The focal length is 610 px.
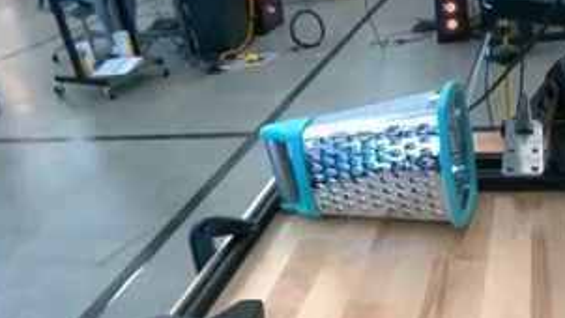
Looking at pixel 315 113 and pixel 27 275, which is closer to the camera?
pixel 27 275

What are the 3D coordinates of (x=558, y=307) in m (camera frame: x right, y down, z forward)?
(0.253, 0.135, 0.516)

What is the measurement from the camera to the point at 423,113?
2.032 feet

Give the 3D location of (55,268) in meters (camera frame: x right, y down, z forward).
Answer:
(-0.885, 0.438, 2.503)

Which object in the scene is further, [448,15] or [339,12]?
[339,12]

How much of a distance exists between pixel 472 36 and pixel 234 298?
4202 millimetres

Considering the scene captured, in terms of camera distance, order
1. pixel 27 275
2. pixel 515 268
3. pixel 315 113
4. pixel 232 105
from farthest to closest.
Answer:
pixel 232 105, pixel 315 113, pixel 27 275, pixel 515 268

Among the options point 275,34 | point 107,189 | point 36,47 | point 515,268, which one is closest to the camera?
point 515,268

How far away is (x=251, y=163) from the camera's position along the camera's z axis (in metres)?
3.063

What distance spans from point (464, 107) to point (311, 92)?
323.4 cm

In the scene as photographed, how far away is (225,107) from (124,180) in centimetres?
94.7

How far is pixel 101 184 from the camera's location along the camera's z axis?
3.163 meters

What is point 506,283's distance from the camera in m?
0.563

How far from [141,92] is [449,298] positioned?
4.060 meters

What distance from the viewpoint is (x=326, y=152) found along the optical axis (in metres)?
0.692

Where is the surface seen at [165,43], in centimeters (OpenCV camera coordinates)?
(-92.8, -92.6, 527.1)

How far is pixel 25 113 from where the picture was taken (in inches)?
175.05

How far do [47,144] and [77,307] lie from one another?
1.806 metres

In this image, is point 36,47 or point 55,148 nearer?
point 55,148

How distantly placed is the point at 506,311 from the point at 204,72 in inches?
166.40

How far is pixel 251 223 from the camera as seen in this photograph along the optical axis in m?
0.724

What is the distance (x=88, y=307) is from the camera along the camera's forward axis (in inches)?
86.95

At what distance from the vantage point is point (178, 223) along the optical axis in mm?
2636
